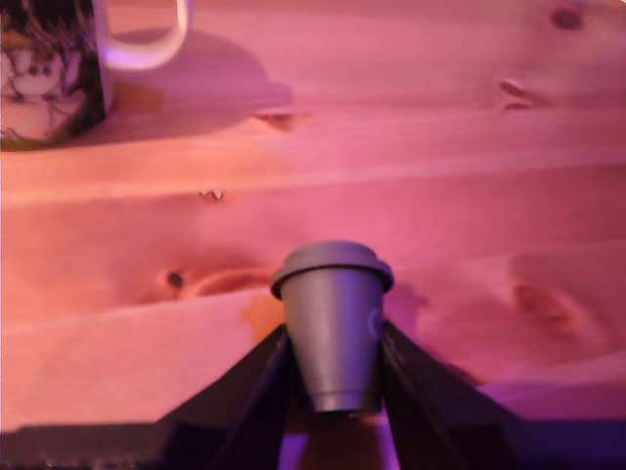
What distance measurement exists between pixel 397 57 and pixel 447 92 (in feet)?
0.122

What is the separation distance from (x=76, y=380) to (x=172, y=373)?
2.5 centimetres

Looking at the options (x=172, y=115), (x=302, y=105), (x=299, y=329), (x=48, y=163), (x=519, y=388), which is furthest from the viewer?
(x=302, y=105)

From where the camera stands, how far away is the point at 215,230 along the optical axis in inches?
6.26

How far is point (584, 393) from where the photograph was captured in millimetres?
147

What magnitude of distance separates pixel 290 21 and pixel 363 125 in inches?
3.68

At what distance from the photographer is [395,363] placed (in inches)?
4.10

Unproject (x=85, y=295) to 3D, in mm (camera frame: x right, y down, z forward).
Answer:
(-69, 18, 136)

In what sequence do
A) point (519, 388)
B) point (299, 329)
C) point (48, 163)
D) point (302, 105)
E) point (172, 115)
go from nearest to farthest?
point (299, 329) → point (519, 388) → point (48, 163) → point (172, 115) → point (302, 105)

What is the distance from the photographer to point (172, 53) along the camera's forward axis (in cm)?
16.8

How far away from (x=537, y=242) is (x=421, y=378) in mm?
118

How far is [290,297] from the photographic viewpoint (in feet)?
0.383

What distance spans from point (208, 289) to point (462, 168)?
12.9cm

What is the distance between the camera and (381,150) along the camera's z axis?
20.3 cm

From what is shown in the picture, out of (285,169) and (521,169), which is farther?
(521,169)

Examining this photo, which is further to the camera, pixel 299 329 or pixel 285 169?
pixel 285 169

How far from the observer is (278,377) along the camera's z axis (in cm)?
10.7

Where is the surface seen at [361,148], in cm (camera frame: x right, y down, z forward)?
(2.2, -3.9, 20.1)

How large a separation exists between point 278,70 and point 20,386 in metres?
0.175

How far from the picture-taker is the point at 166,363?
5.03 inches

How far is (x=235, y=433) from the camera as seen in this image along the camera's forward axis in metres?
0.078

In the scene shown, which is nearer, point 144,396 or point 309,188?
point 144,396

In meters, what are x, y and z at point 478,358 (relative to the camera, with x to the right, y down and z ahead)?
(0.055, 0.041, 0.147)
